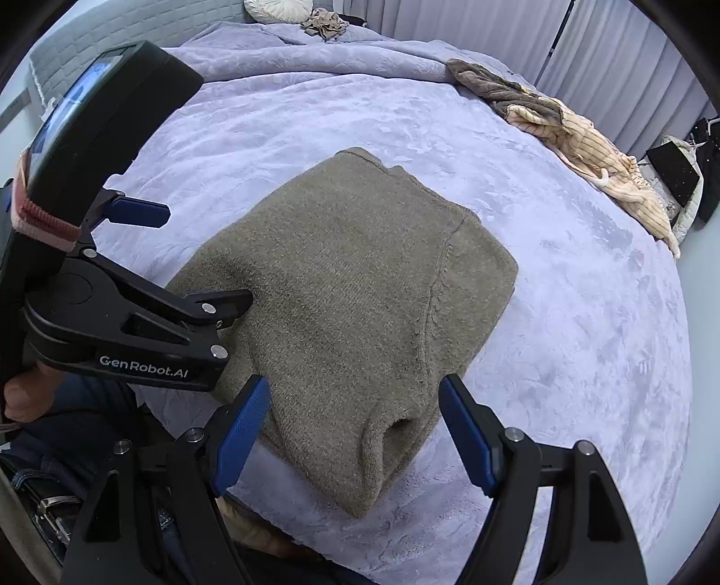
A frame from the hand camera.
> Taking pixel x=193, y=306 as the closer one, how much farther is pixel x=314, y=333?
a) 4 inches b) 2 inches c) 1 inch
b
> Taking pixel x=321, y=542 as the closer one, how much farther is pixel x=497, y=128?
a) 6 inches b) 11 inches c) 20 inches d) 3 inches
b
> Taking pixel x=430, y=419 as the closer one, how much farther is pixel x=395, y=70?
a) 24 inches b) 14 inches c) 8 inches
b
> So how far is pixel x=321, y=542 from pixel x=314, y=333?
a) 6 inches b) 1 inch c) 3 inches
a
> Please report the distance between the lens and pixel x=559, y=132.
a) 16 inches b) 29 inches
a
